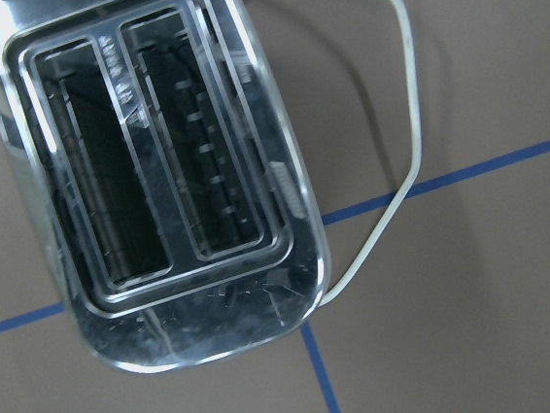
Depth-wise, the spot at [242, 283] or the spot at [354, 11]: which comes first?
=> the spot at [242, 283]
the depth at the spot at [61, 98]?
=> 27.0 cm
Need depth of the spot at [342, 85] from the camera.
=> 42.5 cm
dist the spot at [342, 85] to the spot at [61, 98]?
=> 25.2 cm
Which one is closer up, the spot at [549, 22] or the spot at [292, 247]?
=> the spot at [292, 247]
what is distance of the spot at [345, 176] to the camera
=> 42.5 cm
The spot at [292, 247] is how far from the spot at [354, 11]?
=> 28.1 cm
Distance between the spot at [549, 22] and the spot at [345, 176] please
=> 23.5 cm
